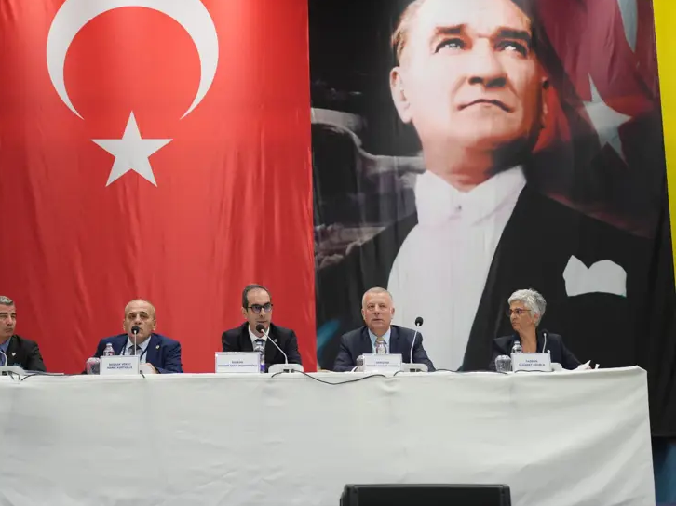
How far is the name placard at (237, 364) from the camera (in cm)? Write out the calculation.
Edge pixels: (214, 362), (259, 362)
Real span ≈ 23.8 cm
Span in pixels = 259 - 214 = 45 px
Focal length ≈ 1140 px
Depth = focal length · real span / span in pixels = 1140 · 23.8 / 45 = 602.9 cm
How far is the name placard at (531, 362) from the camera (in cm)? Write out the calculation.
Edge pixels: (511, 362), (551, 361)
Real span ≈ 21.4 cm
Span in pixels = √((551 - 511)² + (362 - 361)²) = 40 px
Depth = focal length · real span / span in pixels = 1140 · 21.4 / 40 = 609.9 cm
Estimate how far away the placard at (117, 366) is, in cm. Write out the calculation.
Edge pixels: (100, 365), (139, 365)
Real span ≈ 21.1 cm
Span in pixels = 139 - 100 = 39 px
Depth = focal length · real span / span in pixels = 1140 · 21.1 / 39 = 616.8 cm
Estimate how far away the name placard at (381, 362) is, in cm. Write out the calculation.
Edge pixels: (362, 364), (402, 365)
Real span ≈ 21.7 cm
Span in pixels = √((402 - 362)² + (365 - 364)²) = 40 px
Depth = focal length · real span / span in pixels = 1140 · 21.7 / 40 = 618.5 cm
